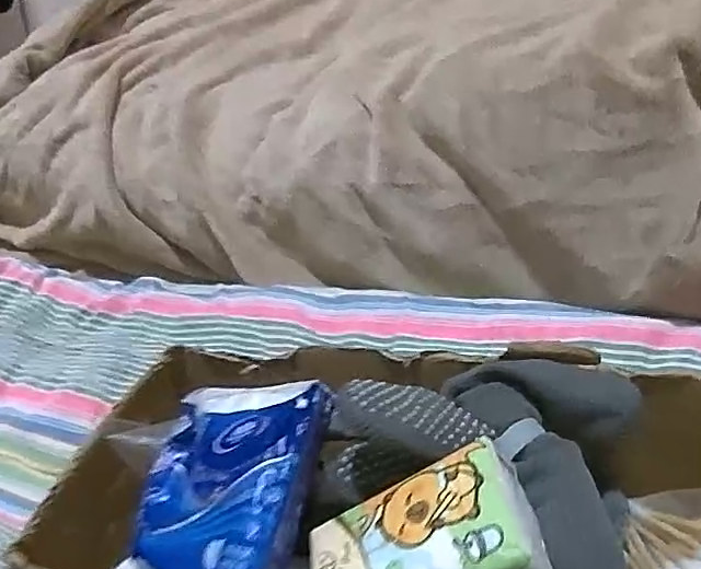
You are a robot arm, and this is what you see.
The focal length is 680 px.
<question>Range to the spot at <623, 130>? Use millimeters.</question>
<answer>about 323 millimeters</answer>
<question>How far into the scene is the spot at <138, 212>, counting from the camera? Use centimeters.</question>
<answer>about 50.5 centimeters</answer>
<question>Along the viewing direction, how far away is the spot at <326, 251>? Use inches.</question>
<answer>about 16.9 inches</answer>
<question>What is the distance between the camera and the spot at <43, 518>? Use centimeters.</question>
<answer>about 20.6 centimeters</answer>
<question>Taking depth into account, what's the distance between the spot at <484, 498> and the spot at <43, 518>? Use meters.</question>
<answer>about 0.150 meters</answer>
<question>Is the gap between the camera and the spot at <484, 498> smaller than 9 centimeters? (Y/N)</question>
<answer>N</answer>
